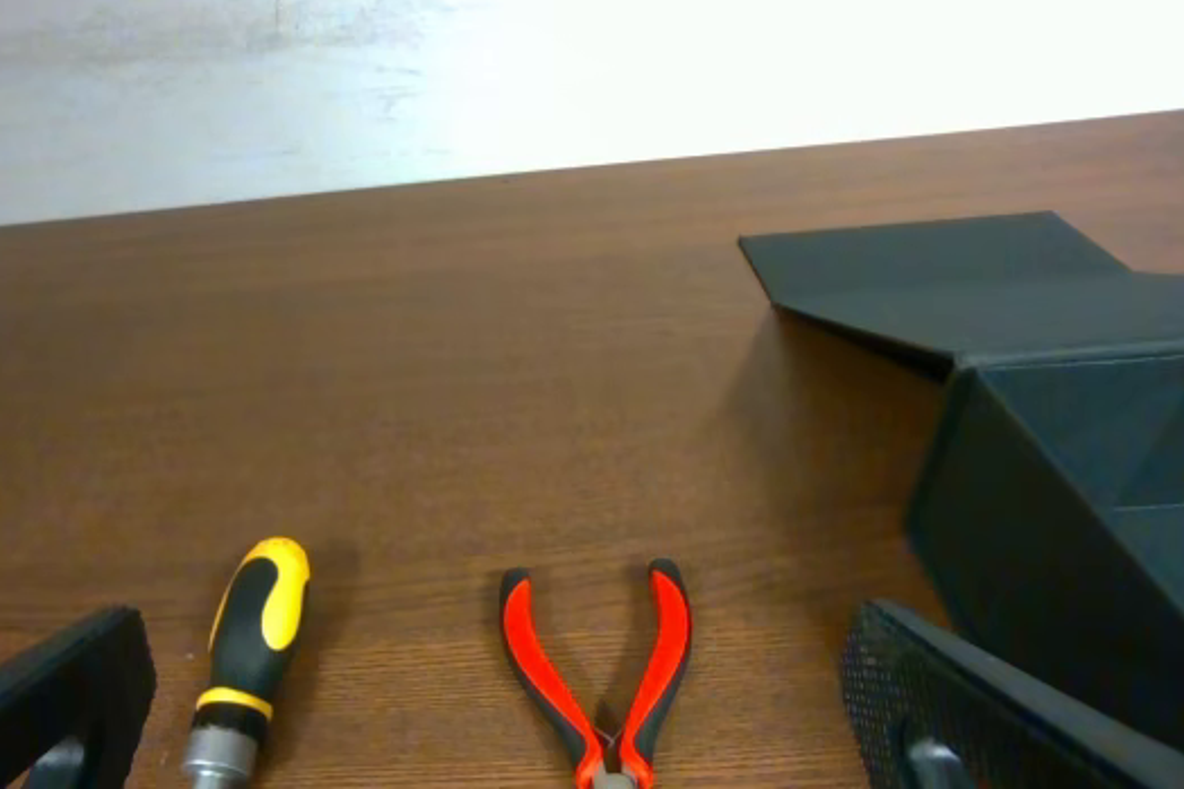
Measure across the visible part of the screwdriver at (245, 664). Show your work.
True span ≈ 2.4 cm
Endpoints: (212, 656), (282, 673)
Span in pixels = √((282 − 212)² + (673 − 656)²) = 72 px
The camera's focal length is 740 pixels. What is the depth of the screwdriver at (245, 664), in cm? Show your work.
Distance = focal length × true span / span in pixels = 740 × 2.4 / 72 = 24.7 cm
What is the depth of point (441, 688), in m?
0.26
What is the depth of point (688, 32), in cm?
54.2
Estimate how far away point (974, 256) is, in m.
0.45
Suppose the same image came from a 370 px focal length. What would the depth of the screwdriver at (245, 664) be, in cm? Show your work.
Distance = focal length × true span / span in pixels = 370 × 2.4 / 72 = 12.3 cm
